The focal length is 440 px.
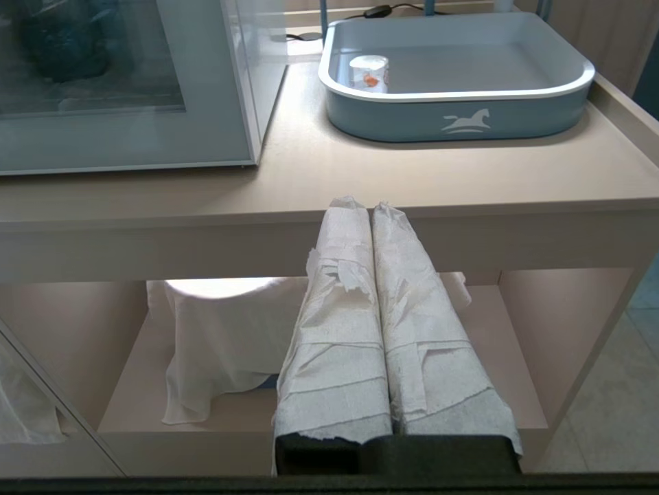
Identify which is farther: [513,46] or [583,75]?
[513,46]

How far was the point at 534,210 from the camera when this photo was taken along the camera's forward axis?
447 millimetres

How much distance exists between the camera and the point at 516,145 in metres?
0.53

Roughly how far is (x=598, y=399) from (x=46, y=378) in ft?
4.27

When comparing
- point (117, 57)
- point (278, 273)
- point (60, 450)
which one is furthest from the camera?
point (60, 450)

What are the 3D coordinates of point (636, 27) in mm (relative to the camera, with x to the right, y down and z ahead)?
(661, -473, 961)

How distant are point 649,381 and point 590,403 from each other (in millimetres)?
199

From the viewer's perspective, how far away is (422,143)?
0.54 metres

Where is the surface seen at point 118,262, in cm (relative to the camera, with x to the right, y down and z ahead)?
(-24.1, 1.7, 51.2)

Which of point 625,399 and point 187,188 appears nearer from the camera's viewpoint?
point 187,188

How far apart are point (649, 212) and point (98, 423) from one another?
35.89 inches

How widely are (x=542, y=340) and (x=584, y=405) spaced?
57.5cm

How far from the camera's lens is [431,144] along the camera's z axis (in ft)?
1.77

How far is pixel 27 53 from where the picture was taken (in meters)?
0.43

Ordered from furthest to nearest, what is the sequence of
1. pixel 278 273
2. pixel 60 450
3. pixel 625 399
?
pixel 625 399 → pixel 60 450 → pixel 278 273

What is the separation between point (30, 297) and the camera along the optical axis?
661 mm

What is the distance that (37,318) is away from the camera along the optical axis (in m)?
0.67

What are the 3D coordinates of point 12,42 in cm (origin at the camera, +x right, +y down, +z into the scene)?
(-30.2, -19.4, 42.5)

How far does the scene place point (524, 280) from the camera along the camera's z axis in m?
0.87

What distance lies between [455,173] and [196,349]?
20.76 inches

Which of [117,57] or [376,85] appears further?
[376,85]

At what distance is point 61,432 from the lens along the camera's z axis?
0.82m

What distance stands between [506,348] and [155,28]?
0.81m
